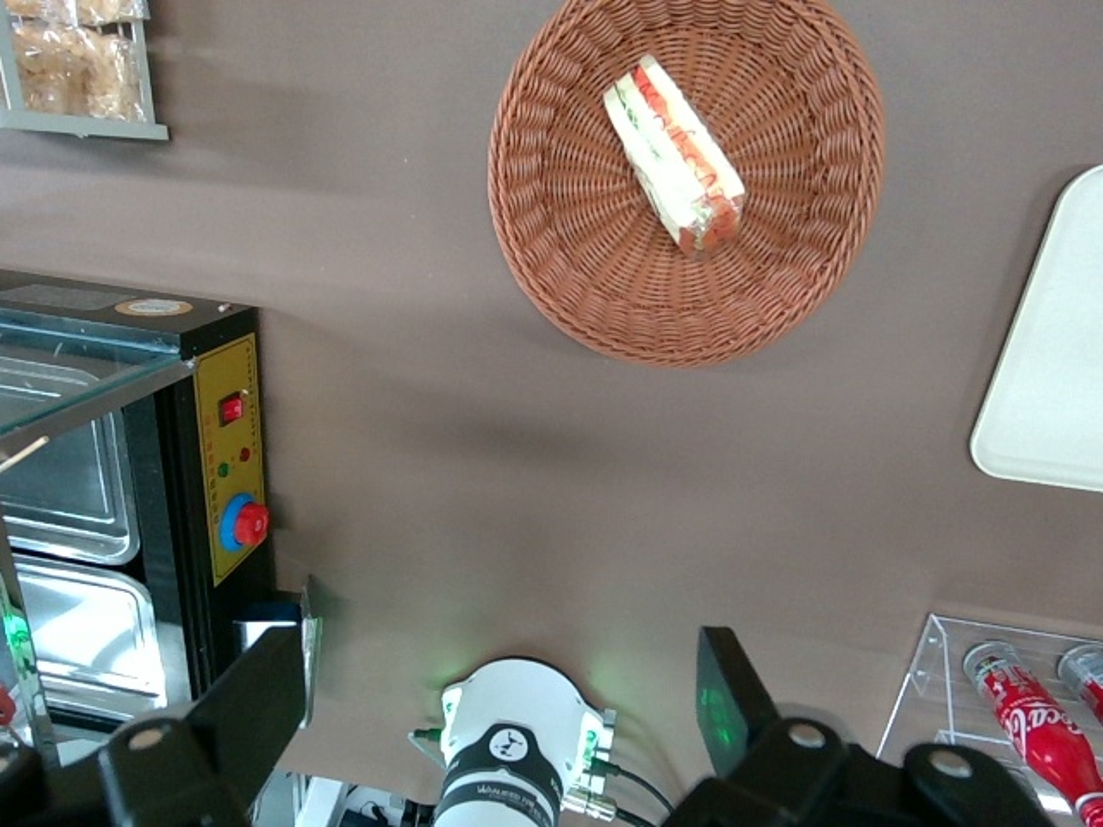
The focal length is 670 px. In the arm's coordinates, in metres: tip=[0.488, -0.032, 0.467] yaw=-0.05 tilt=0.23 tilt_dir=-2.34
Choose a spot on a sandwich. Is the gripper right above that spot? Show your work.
Sandwich: at (676, 150)
Where the gripper would land: (615, 314)
Error right in the image ≈ 0.043 m
Error up in the image ≈ 0.128 m
Image right, in the arm's axes = (cos(yaw), sin(yaw)) = (cos(-0.05), sin(-0.05)) = (0.999, -0.050)
Image up, in the arm's axes = (-sin(yaw), cos(yaw)) = (0.050, 0.999)
Move = error right × image right + error up × image up = 0.043 × (0.999, -0.050) + 0.128 × (0.050, 0.999) = (0.049, 0.126) m
Goal = tip + move = (0.488, -0.032) + (0.049, 0.126) = (0.537, 0.094) m
Distance to move = √(0.049² + 0.126²) = 0.135 m
Lined up (within 0.02 m)? 0.135 ≥ 0.02, so no
